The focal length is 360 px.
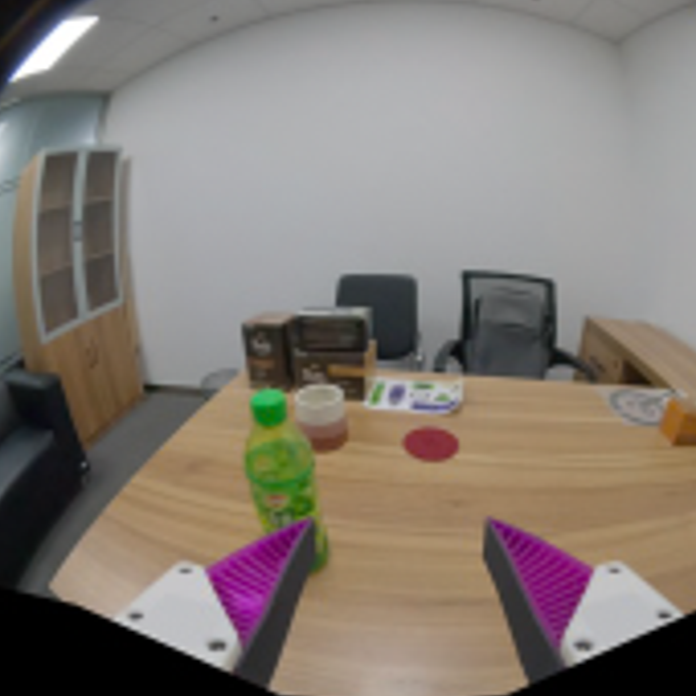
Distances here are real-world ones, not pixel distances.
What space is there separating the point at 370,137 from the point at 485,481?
1719mm

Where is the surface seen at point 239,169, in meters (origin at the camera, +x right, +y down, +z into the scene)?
(-0.644, -1.021, 1.794)

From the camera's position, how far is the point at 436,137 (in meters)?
1.530

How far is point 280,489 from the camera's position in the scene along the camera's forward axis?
11.10 inches

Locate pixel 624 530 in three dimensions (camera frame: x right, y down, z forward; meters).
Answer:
(0.349, 0.229, 0.308)

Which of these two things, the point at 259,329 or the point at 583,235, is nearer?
the point at 259,329

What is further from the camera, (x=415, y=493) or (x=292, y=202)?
(x=292, y=202)

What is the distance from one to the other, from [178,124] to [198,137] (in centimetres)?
24.5

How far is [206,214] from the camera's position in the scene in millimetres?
1924

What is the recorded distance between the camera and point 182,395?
2458mm

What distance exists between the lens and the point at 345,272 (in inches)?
73.59

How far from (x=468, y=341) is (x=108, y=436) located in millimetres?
2280

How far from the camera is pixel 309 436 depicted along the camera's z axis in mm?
537

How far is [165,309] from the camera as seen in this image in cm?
219.2

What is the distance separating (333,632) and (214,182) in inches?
85.39

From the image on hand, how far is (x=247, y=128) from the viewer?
170.2cm

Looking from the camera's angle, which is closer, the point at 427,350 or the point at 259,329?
the point at 259,329

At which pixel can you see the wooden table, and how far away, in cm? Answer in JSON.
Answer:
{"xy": [550, 501], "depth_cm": 38.9}
